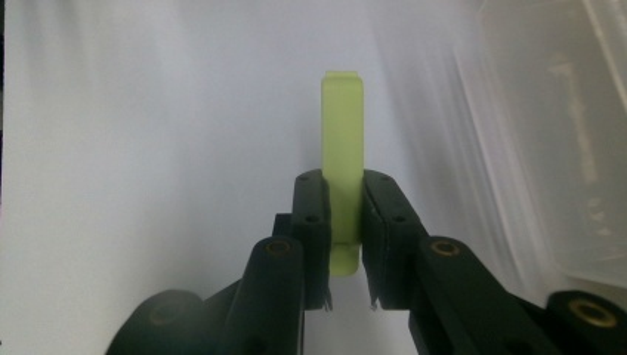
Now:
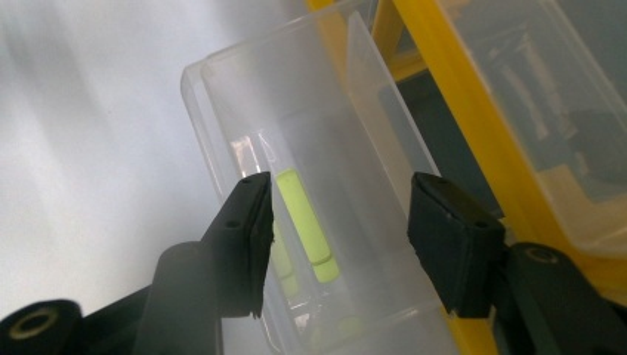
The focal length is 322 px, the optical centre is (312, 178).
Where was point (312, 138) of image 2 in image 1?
[529, 52]
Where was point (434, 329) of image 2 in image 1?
out of view
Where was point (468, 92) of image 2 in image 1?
out of view
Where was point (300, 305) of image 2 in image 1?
hidden
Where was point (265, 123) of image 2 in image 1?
[463, 22]
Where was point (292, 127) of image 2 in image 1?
[500, 34]
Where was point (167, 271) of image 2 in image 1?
on the gripper
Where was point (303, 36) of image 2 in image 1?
out of view
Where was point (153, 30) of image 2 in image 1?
out of view
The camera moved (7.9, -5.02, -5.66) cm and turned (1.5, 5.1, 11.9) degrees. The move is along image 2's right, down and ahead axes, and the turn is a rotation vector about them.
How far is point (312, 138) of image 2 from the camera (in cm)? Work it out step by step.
In image 1: (529, 52)
Lens distortion: small
Corrected for the turn = (529, 52) rotated by (-1.5, -5.1, -11.9) degrees = (460, 31)
Disparity in x = 460 - 312 = 148 px
Pixels from centre = 460 - 312 = 148 px
Depth = (focal length * move right - pixels from centre * move ahead) / disparity = (322 * 7.9 - 148 * (-5.66)) / 148 = (2543.8 - (-837.68)) / 148 = 3381.48 / 148 = 22.8 cm
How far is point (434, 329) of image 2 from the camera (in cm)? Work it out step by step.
In image 1: out of view, so can't triangulate
Depth by eye: about 20.1 cm
